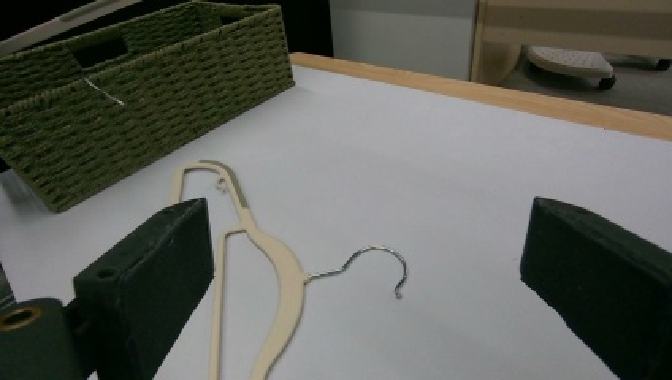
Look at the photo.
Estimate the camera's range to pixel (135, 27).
Approx. 58.8 cm

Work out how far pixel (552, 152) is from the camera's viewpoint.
Approx. 34.9 cm

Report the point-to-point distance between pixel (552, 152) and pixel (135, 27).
Approx. 65.9 cm

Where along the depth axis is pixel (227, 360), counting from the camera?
Approx. 23.1 cm

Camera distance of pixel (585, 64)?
Approx. 156.6 cm

